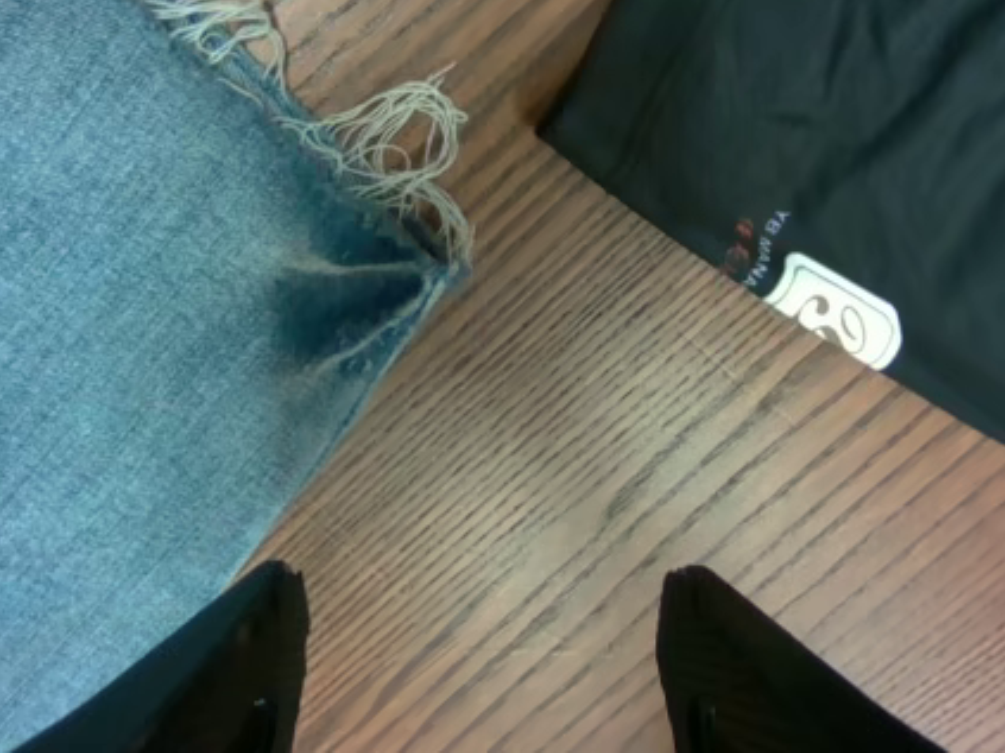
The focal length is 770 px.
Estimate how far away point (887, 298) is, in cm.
17.9
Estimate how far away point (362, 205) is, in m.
0.161
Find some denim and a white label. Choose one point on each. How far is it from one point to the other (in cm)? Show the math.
Denim: at (77, 302), depth ≈ 16.1 cm
White label: at (816, 298), depth ≈ 17.6 cm
Offset across the image ≈ 16.2 cm
Depth offset = 17.6 − 16.1 = 1.5 cm
Straight-line distance = √(offset across the image² + depth offset²) = √(16.2² + 1.5²) = 16.3 cm
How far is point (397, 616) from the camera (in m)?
0.195
